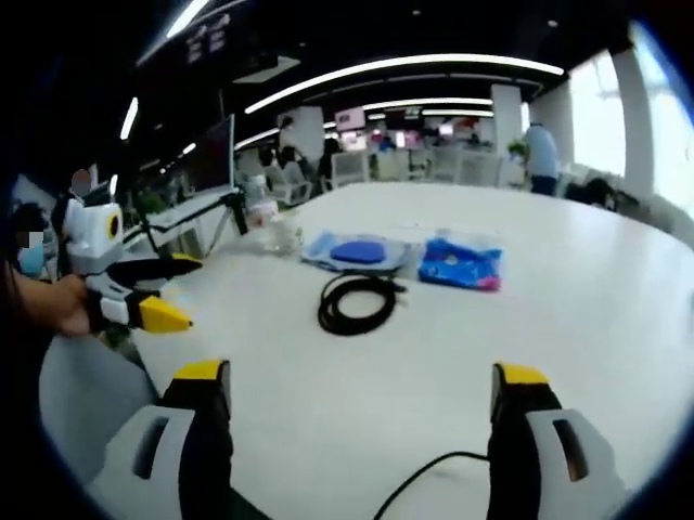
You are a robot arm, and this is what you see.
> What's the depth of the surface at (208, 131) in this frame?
about 58.7 cm
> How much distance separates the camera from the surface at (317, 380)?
about 21.3 cm
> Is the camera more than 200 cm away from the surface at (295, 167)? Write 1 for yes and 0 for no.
1
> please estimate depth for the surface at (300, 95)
about 420.0 cm
